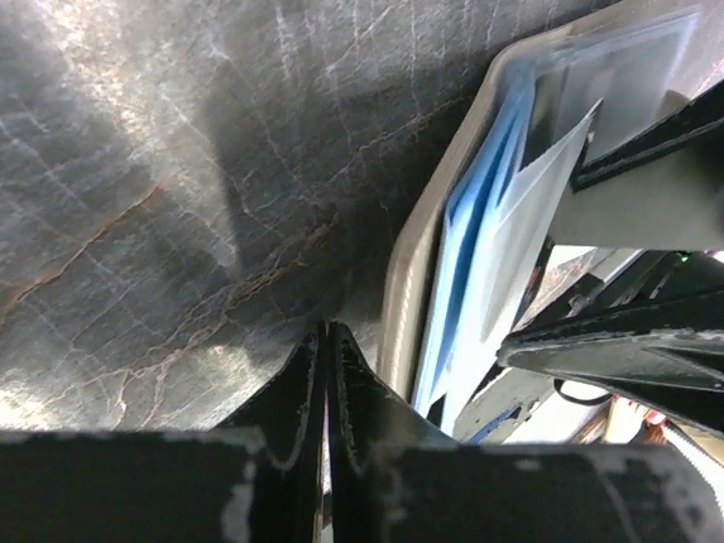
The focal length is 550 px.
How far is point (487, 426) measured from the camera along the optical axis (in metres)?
0.337

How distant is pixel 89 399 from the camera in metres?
0.108

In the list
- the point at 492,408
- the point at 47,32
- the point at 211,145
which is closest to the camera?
the point at 47,32

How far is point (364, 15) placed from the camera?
10.1 cm

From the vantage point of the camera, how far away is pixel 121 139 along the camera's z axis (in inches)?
3.23

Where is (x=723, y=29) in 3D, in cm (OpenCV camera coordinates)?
(15.1, -10.1, 23.4)

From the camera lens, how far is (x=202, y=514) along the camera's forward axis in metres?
0.030

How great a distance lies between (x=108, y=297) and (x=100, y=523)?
0.075 m

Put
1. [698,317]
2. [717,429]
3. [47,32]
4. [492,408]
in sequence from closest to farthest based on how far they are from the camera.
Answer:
1. [47,32]
2. [698,317]
3. [717,429]
4. [492,408]

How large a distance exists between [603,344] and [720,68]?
0.666ft

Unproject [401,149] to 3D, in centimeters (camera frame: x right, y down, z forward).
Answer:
(0.9, -2.9, 13.1)

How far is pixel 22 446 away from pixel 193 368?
96mm

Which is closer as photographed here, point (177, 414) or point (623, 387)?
point (177, 414)

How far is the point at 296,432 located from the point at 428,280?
0.225 feet

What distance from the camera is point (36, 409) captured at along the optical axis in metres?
0.100

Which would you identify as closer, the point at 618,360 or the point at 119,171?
the point at 119,171

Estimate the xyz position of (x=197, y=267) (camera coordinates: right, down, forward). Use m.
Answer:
(-0.033, -0.001, 0.108)

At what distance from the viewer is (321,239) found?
130 mm

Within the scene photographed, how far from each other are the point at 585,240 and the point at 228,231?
119mm

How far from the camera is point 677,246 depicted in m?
0.179

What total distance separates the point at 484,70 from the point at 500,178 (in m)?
0.027

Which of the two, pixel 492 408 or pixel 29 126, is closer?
pixel 29 126

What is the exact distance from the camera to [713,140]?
0.141m
